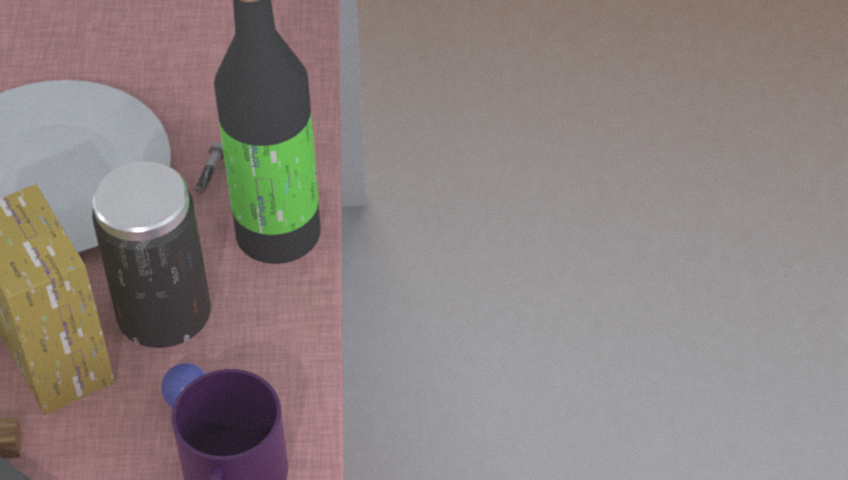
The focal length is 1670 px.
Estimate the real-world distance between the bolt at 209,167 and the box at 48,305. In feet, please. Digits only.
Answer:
0.9
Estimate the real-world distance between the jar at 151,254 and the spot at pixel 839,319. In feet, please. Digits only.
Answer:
4.4
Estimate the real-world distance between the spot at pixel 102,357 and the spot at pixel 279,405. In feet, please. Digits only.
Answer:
0.6
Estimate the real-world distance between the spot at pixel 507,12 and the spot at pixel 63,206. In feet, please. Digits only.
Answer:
4.6
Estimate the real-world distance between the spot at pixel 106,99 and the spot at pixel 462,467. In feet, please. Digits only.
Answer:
2.8
